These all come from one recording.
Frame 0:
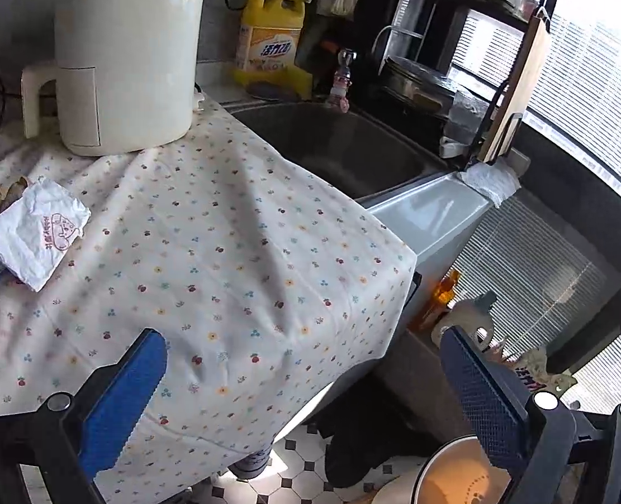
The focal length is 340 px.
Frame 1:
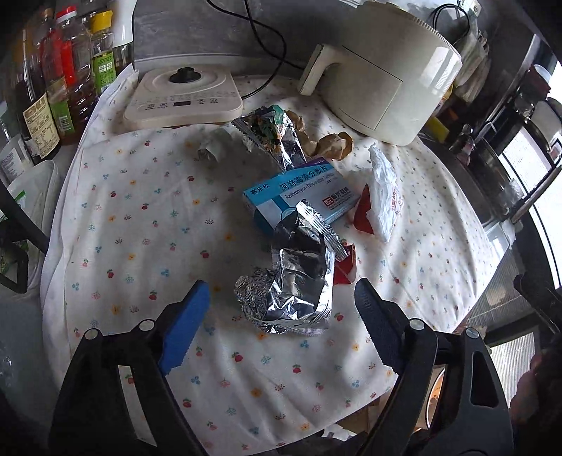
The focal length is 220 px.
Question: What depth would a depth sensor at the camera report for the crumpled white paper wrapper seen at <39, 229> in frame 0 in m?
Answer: 0.242

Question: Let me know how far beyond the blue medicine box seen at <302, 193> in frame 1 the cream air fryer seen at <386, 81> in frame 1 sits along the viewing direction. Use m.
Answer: 0.055

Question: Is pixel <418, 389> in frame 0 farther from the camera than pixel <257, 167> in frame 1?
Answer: yes

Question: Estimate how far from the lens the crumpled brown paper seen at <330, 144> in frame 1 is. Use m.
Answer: 0.249

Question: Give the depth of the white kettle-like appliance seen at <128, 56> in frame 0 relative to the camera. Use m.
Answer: 0.316

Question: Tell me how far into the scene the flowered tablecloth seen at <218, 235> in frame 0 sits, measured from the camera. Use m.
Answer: 0.350

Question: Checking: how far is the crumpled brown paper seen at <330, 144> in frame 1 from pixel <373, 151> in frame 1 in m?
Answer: 0.054

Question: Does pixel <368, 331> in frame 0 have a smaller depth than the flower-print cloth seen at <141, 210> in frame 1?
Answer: no

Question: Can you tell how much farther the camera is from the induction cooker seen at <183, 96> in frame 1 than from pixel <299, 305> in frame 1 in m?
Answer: 0.130

